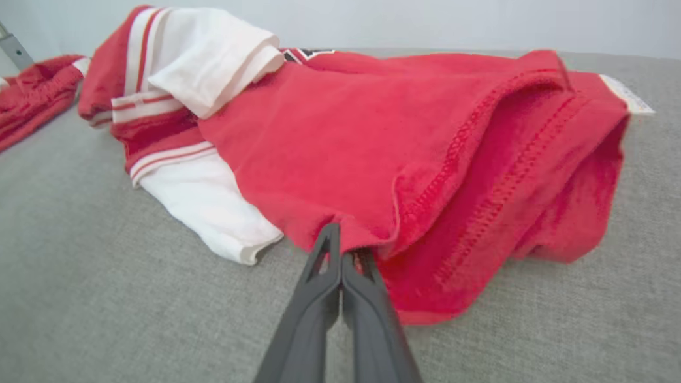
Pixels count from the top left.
Tell me how much more distant the surface at (112, 183) is than the surface at (81, 364). Answer in centimeters. Reply in plain English.
=> The gap is 9.2 centimeters.
Which is the more distant of the surface at (109, 263) and the surface at (557, 314)? Reply in plain English.
=> It's the surface at (109, 263).
If I'm looking through this camera, how far away is the surface at (35, 74) in centimeters? Reply in plain English.
=> 36.7 centimeters.
What depth does the camera see the surface at (213, 299) at in centimeters? Reply in plain English.
=> Around 14.9 centimeters.
How far away does the surface at (299, 348) sit from the point where this was shot in centimeters? Reply in plain English.
=> About 6.1 centimeters.
